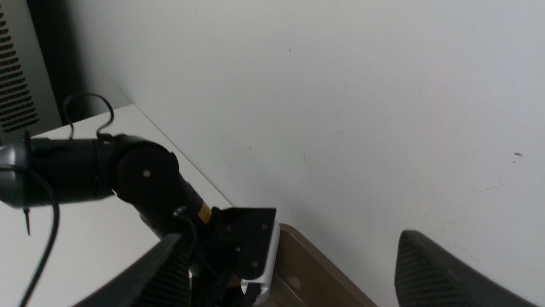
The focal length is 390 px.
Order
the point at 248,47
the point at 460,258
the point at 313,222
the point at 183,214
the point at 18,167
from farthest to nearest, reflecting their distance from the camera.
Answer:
the point at 313,222 > the point at 248,47 > the point at 460,258 > the point at 183,214 > the point at 18,167

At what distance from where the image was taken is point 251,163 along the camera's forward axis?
0.640 metres

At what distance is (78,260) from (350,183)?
44.2 cm

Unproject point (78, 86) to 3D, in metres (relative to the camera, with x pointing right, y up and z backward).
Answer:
(-0.615, 0.224, -1.178)

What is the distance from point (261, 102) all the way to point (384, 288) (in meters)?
0.309

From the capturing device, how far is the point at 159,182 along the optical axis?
341mm

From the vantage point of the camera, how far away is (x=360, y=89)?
420 mm

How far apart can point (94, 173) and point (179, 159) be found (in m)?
0.500

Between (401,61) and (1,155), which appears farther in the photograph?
(401,61)

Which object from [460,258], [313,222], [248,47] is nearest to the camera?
[460,258]

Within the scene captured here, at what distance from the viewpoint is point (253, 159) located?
632 millimetres

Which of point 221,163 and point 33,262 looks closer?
point 33,262

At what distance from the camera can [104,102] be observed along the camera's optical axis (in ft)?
3.451

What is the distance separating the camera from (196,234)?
376mm

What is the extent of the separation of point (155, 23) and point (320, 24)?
383mm

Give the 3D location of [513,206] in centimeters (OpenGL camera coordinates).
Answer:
(20.9, -4.1, -34.9)

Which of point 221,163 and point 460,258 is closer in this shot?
point 460,258

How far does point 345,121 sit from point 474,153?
0.147 m

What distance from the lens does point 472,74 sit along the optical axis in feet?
1.083

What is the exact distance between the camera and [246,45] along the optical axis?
530mm

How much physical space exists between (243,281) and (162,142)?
54.1 centimetres

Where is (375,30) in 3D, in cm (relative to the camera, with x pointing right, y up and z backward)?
(9.3, 12.8, -38.0)

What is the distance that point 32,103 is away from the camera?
3.136ft
